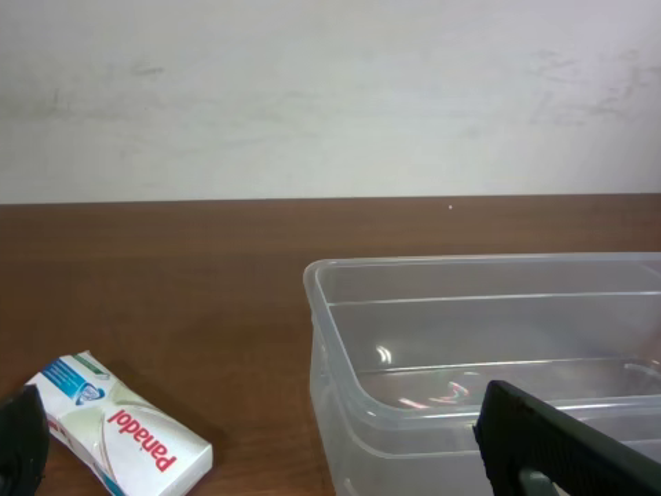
the container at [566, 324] along-axis distance ahead of gripper = 21.4 centimetres
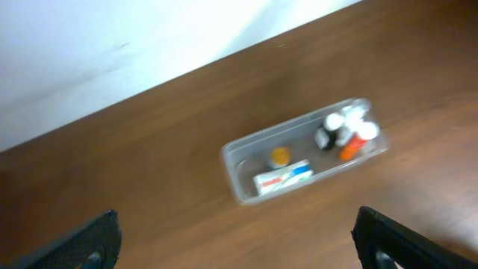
the gold-lidded balm jar along-axis distance ahead of gripper = 38.2 centimetres
